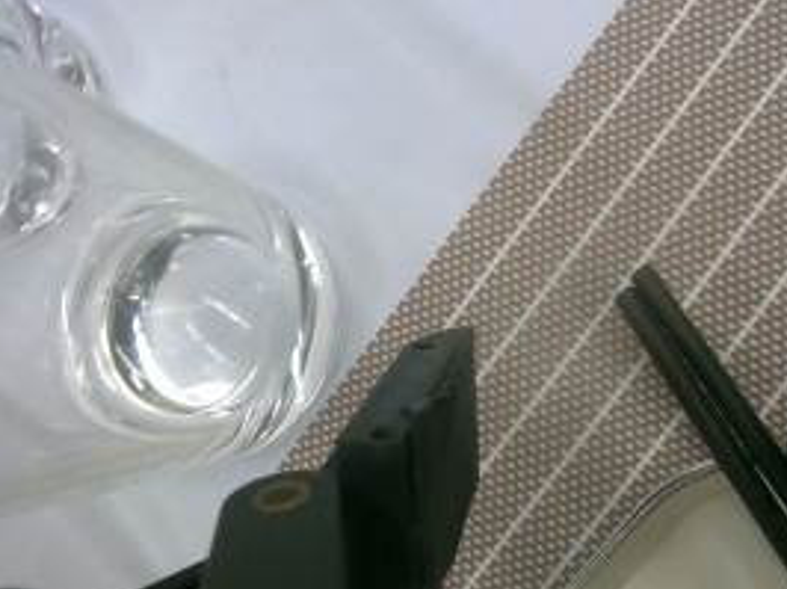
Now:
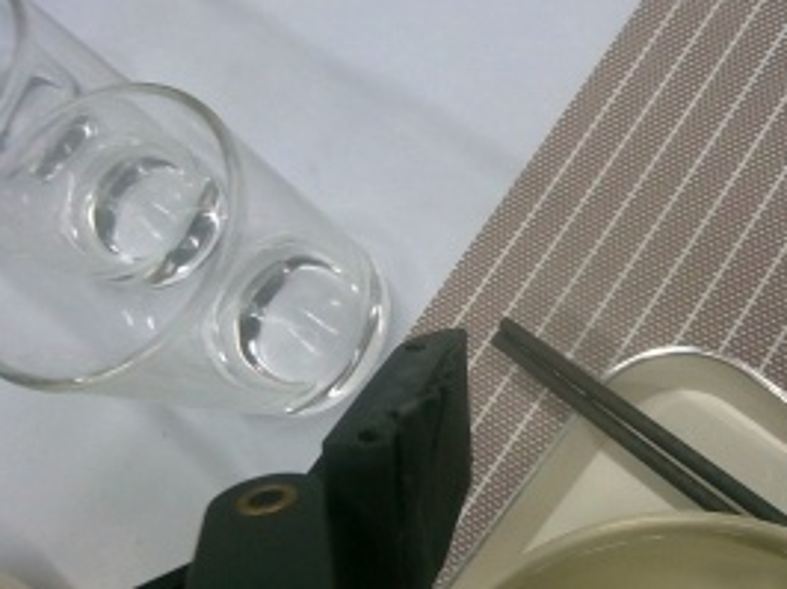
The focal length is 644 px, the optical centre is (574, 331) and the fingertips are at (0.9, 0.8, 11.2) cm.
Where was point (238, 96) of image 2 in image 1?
out of view
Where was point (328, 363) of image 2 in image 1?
[251, 379]
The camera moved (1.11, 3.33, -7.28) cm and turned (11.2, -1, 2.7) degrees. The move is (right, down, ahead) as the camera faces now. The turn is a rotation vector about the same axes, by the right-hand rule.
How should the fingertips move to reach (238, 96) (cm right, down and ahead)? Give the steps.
Match in image 1: out of view, so can't triangulate
Estimated depth: about 25.2 cm
Right of the camera: about -13.3 cm
Down from the camera: about -9.3 cm
From the fingertips = (right, down, depth) - fingertips = (-13.3, -9.3, 25.2) - (0.9, 0.8, 11.2) = (-14.2, -10.1, 14.0) cm
Would the fingertips close on that exact spot? no
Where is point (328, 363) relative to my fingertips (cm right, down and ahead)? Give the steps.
Match in image 1: (251, 379)
Lens distortion: small
With the camera's turn undone = (251, 379) rotated by (-11.2, 1, -2.7) degrees = (259, 524)
Shift in y = 524 - 363 = 161 px
Pixels from centre = 524 - 331 = 193 px
Depth = (focal length * move down - pixels from centre * move ahead) / shift = (644 * 3.33 - 193 * (-7.28)) / 161 = (2144.52 - (-1405.04)) / 161 = 3549.56 / 161 = 22.0 cm
Right of the camera = (x - centre x) * depth / focal length = (328 - 574) * 22.0 / 644 = -8.4 cm
Down from the camera = (y - centre y) * depth / focal length = (363 - 331) * 22.0 / 644 = 1.1 cm
From the fingertips = (right, down, depth) - fingertips = (-8.4, 1.1, 22.0) - (0.9, 0.8, 11.2) = (-9.3, 0.3, 10.8) cm
Would the fingertips close on that exact spot? no
